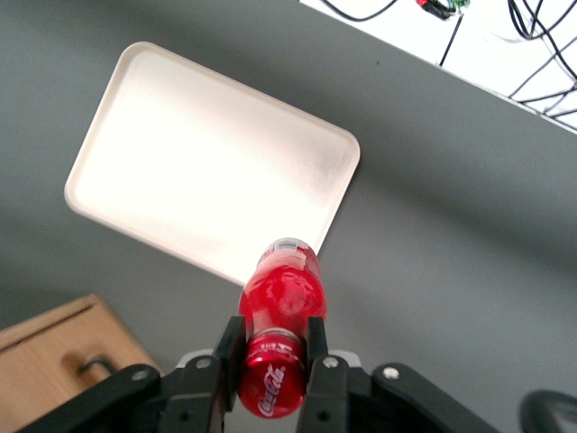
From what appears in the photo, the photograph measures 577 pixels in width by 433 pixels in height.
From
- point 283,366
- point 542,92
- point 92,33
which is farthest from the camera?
point 542,92

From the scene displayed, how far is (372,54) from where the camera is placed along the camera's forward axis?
0.507 meters

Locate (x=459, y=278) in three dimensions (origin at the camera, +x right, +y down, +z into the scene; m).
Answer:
(0.251, 0.092, 0.520)

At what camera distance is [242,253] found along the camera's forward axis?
20.06 inches

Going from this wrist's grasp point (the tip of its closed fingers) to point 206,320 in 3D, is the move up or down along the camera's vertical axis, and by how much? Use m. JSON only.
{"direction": "down", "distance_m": 0.100}

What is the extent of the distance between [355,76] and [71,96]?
1.356 feet

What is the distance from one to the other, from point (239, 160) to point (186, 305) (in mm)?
228

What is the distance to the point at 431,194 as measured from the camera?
51.5 centimetres

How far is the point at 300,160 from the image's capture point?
19.99 inches

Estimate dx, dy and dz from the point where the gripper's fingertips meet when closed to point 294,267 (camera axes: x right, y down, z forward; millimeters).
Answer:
(11, -28, 23)

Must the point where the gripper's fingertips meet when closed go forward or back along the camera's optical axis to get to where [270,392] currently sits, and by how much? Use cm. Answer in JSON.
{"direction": "back", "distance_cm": 3.3}

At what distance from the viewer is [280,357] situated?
122mm

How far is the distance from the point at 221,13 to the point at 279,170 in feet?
0.790

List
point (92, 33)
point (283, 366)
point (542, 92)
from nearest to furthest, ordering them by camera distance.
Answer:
1. point (283, 366)
2. point (92, 33)
3. point (542, 92)

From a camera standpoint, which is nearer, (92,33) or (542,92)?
(92,33)

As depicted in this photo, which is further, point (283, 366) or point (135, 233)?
point (135, 233)

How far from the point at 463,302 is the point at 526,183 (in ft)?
0.665

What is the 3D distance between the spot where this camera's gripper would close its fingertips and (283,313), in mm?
13

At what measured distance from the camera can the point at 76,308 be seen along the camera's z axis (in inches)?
18.50

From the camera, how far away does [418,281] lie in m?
0.519

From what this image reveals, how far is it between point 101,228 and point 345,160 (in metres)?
0.371

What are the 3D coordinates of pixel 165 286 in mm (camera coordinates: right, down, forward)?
(-187, 102, 510)

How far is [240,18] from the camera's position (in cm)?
50.0

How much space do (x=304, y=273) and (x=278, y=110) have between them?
14.88 inches

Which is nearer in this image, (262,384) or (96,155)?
(262,384)

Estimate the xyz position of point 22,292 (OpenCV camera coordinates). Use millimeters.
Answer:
(-397, 111, 505)

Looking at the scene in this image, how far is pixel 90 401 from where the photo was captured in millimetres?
94
